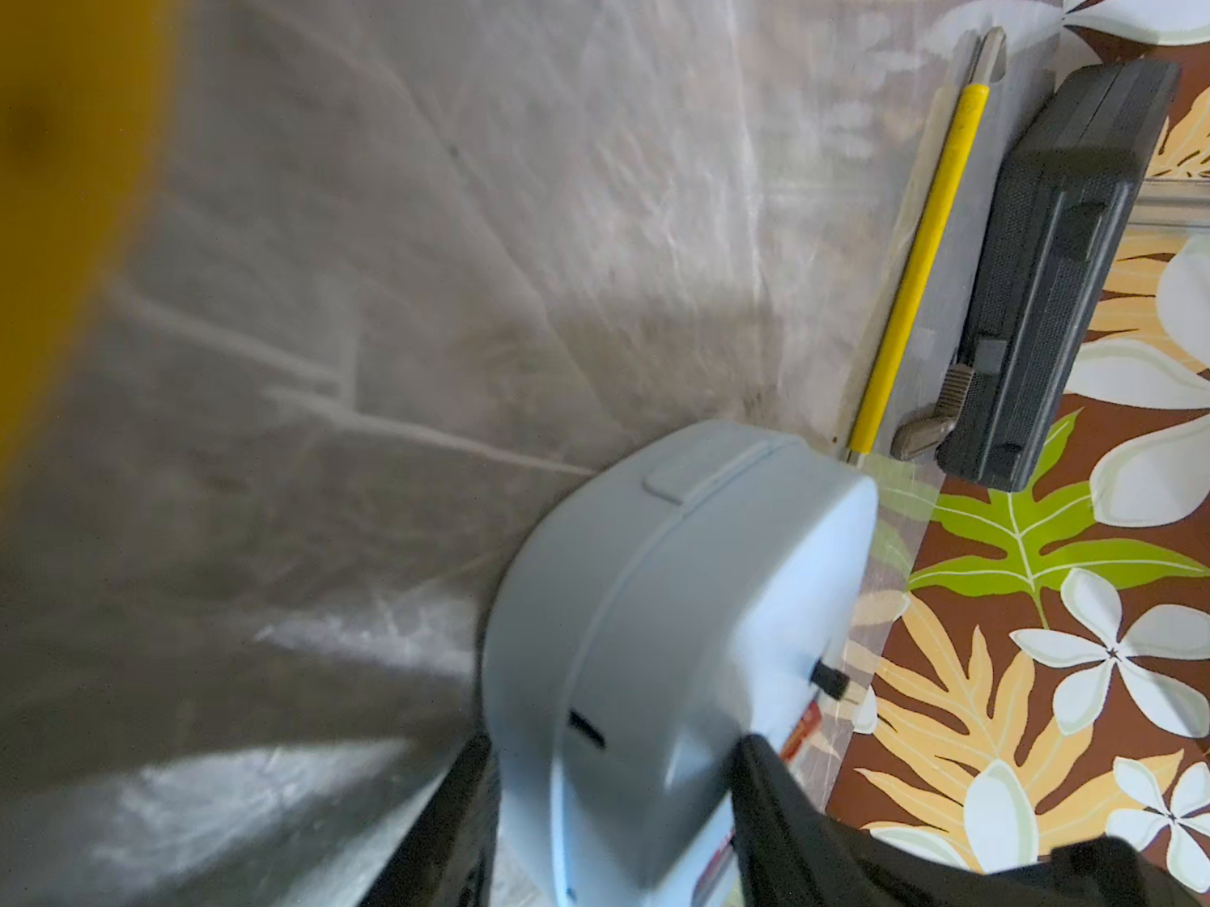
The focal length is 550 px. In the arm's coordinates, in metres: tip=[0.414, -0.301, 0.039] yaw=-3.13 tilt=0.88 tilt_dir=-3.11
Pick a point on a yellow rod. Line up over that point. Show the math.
Yellow rod: pixel (924, 234)
Going straight down, the gripper lands at: (614, 771)
Error right in the image ≈ 0.216 m
Error up in the image ≈ 0.069 m
Image right, in the arm's axes = (cos(yaw), sin(yaw)) = (cos(-3.13), sin(-3.13)) = (-1.000, -0.012)
Image up, in the arm's axes = (-sin(yaw), cos(yaw)) = (0.012, -1.000)
Move = error right × image right + error up × image up = 0.216 × (-1.000, -0.012) + 0.069 × (0.012, -1.000) = (-0.215, -0.072) m
Target = tip + move = (0.414, -0.301) + (-0.215, -0.072) = (0.199, -0.373) m
Distance to move = √((-0.215)² + (-0.072)²) = 0.227 m
Lined up already (within 0.02 m)? 0.227 ≥ 0.02, so no
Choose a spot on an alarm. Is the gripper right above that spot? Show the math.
Alarm: pixel (679, 620)
Going straight down, the gripper lands at: (614, 771)
Error right in the image ≈ 0.004 m
Error up in the image ≈ 0.034 m
Image right, in the arm's axes = (cos(yaw), sin(yaw)) = (cos(-3.13), sin(-3.13)) = (-1.000, -0.012)
Image up, in the arm's axes = (-sin(yaw), cos(yaw)) = (0.012, -1.000)
Move = error right × image right + error up × image up = 0.004 × (-1.000, -0.012) + 0.034 × (0.012, -1.000) = (-0.004, -0.034) m
Target = tip + move = (0.414, -0.301) + (-0.004, -0.034) = (0.410, -0.335) m
Distance to move = √((-0.004)² + (-0.034)²) = 0.034 m
Lined up (within 0.02 m)? 0.034 ≥ 0.02, so no
